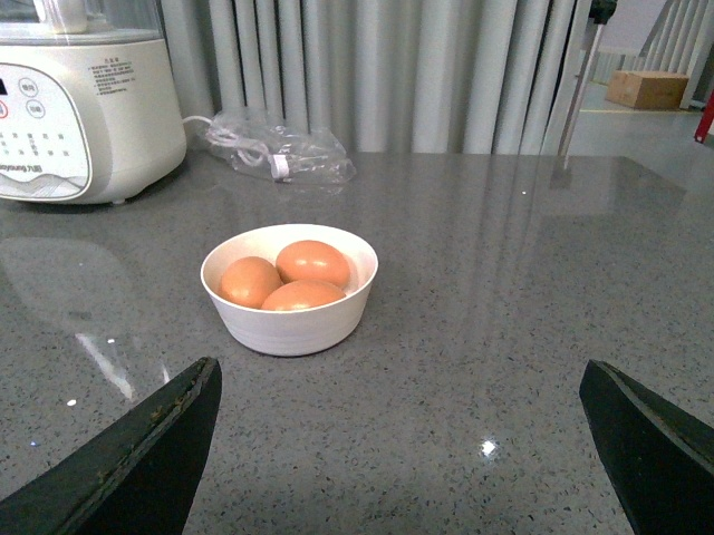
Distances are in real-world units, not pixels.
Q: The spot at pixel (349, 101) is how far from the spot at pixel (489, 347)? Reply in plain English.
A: About 52.2 centimeters, straight-line.
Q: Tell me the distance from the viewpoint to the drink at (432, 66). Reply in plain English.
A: I can't spot any drink.
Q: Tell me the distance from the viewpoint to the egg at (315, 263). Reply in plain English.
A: Its depth is about 32.6 centimeters.
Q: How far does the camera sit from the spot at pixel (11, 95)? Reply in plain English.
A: Maybe 41.5 centimeters.
